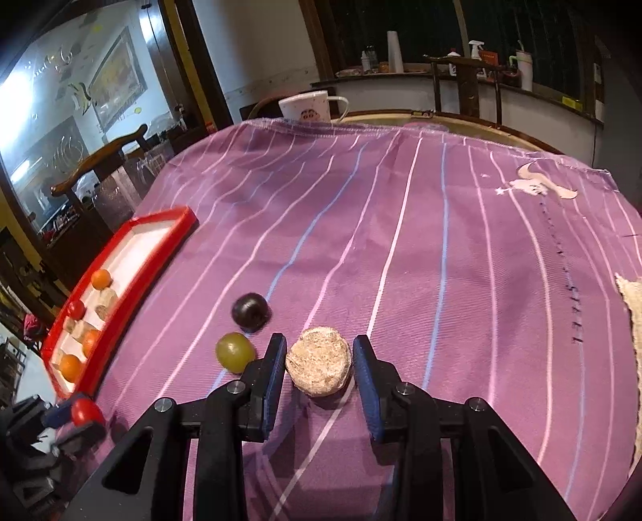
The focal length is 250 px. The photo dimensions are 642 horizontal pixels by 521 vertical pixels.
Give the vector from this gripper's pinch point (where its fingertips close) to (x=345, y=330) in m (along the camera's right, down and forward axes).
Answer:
(0.018, -0.001, 0.030)

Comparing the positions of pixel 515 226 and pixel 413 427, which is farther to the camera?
pixel 515 226

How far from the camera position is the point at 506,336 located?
0.121 meters

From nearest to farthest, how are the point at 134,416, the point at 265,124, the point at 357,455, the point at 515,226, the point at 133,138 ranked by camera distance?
the point at 357,455 < the point at 134,416 < the point at 515,226 < the point at 265,124 < the point at 133,138

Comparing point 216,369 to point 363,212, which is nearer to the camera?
point 216,369

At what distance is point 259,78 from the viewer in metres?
1.323

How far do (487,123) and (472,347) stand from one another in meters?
0.811

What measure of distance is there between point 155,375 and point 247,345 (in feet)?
0.323

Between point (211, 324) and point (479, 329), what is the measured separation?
20.0 centimetres

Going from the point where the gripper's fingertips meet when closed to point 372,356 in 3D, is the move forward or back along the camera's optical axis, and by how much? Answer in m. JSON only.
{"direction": "back", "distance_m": 0.024}

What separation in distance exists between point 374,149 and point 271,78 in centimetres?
160.4

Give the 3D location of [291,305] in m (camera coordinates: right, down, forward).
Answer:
(-0.019, 0.022, 0.182)

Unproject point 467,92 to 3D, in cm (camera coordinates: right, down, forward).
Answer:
(78.2, -95.5, 82.1)

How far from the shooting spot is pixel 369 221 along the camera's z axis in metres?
0.226

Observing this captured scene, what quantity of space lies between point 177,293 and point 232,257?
0.230 ft

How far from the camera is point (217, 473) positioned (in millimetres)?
43

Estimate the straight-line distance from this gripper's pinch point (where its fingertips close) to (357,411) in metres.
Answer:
0.045

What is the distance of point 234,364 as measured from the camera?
0.475ft

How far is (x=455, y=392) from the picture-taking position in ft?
0.368

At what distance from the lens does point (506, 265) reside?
157 mm

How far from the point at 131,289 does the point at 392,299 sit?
9.94 inches

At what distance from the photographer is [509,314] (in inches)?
5.14

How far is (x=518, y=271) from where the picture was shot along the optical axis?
14.7 cm

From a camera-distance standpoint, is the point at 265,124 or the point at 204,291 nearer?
the point at 204,291

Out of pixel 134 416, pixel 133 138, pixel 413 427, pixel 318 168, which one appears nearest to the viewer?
pixel 413 427

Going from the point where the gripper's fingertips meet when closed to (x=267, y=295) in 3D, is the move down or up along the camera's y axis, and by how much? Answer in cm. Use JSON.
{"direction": "up", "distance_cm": 2.1}

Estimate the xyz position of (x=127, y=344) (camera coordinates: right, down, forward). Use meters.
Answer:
(-0.193, 0.069, 0.191)
